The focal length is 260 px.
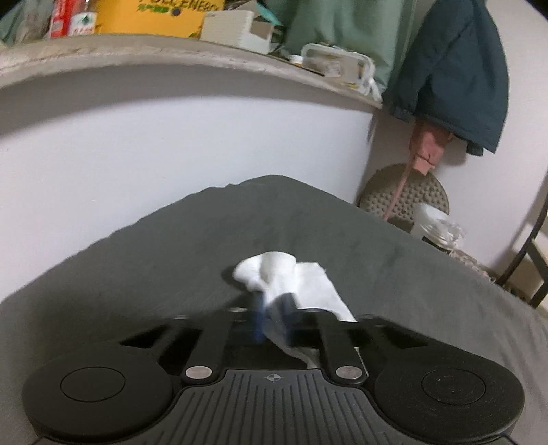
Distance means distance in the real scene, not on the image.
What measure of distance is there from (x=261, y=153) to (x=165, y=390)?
0.394 meters

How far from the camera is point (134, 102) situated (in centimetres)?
18.6

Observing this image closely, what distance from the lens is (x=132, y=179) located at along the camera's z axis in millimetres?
229

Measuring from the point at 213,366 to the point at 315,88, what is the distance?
0.500 meters

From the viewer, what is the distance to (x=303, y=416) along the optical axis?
0.148 feet

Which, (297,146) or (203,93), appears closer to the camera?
(203,93)

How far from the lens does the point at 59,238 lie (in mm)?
178

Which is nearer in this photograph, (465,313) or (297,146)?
(465,313)

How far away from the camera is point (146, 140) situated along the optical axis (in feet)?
0.722

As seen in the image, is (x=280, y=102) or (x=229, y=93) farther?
(x=280, y=102)

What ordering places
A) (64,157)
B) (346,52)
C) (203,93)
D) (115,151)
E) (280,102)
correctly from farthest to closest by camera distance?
(346,52) → (280,102) → (203,93) → (115,151) → (64,157)

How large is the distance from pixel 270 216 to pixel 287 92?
0.858 ft

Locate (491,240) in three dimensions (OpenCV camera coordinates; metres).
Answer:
(1.195, 0.014, 1.015)

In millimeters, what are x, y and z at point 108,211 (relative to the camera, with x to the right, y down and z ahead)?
(-167, -27, 219)

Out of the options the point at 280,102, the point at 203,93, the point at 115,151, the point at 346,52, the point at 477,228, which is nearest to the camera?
the point at 115,151

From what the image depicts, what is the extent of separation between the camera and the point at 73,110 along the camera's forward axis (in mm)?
140

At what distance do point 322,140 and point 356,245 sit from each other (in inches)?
17.45

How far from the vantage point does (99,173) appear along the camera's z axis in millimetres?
193

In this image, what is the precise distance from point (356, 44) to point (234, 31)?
454 mm

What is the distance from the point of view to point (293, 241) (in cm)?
20.3

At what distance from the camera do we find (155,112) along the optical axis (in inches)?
8.33

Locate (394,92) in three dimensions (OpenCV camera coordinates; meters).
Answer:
(0.416, -0.500, 0.704)

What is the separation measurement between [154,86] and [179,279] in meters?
0.184
